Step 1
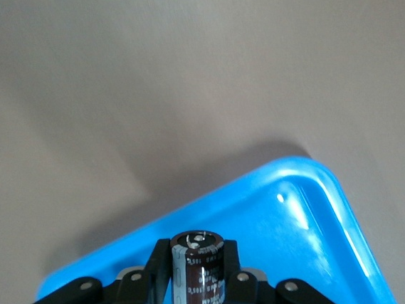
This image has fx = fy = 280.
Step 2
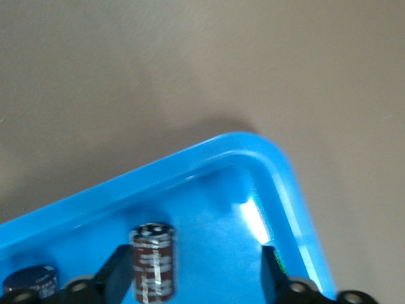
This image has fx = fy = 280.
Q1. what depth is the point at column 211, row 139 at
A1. From the viewpoint of this photo, the point at column 211, row 139 is 0.161 meters away.

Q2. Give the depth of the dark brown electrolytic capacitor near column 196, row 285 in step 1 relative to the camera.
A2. From the lens, the dark brown electrolytic capacitor near column 196, row 285 in step 1 is about 0.138 meters away.

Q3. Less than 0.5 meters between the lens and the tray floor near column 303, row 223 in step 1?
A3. yes

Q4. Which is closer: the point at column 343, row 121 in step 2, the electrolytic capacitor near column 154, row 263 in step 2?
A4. Comparing the point at column 343, row 121 in step 2 and the electrolytic capacitor near column 154, row 263 in step 2, the smaller distance from the camera belongs to the electrolytic capacitor near column 154, row 263 in step 2.

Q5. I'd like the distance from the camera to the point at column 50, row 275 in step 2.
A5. Seen from the camera, the point at column 50, row 275 in step 2 lies at a depth of 0.185 meters.

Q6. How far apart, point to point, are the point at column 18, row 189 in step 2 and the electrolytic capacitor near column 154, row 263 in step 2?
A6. The Euclidean distance from the point at column 18, row 189 in step 2 to the electrolytic capacitor near column 154, row 263 in step 2 measures 0.109 meters.

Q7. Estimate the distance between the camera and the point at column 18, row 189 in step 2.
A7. Relative to the camera, the point at column 18, row 189 in step 2 sits at a depth of 0.193 meters.

